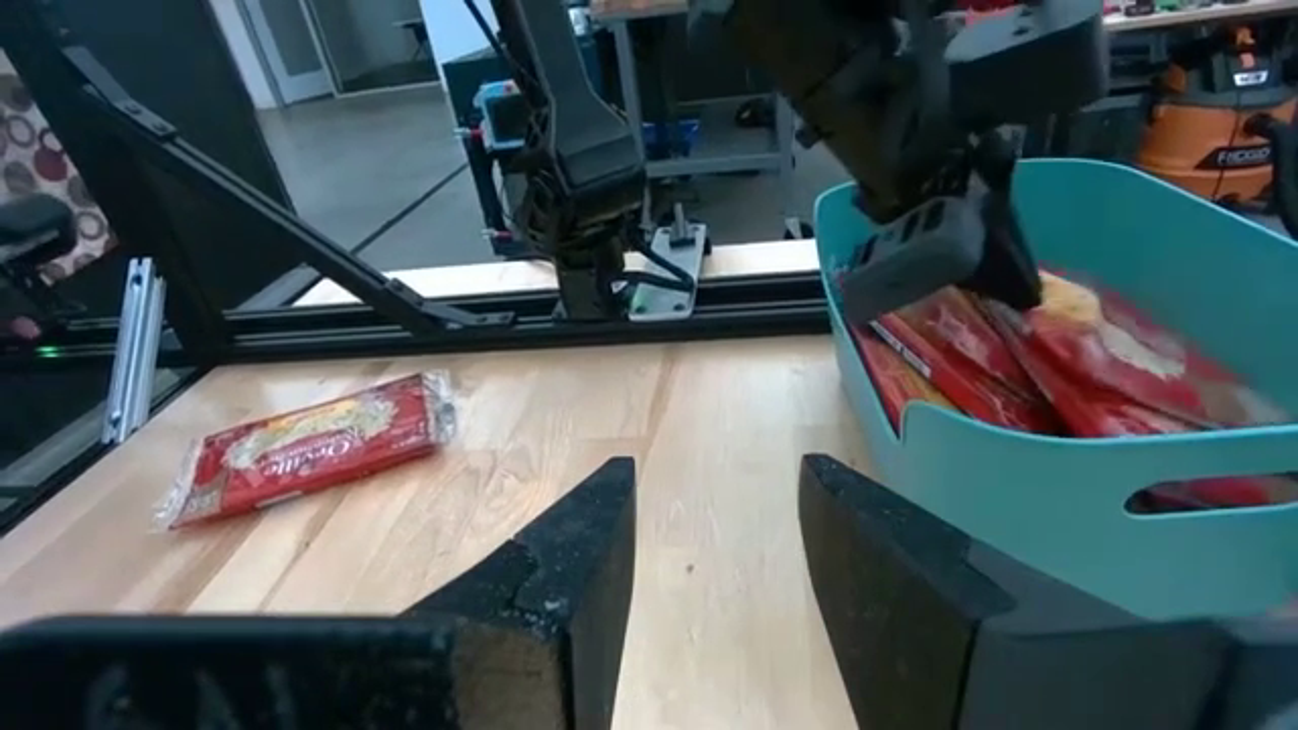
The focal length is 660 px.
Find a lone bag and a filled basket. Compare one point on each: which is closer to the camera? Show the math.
Lone bag: pixel (315, 447), depth ≈ 43.8 cm
Filled basket: pixel (996, 457), depth ≈ 22.0 cm
Comparison: 22.0 < 43.8
Closer to the camera: filled basket
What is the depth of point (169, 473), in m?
0.459
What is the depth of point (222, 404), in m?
0.532
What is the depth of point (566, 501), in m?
0.085
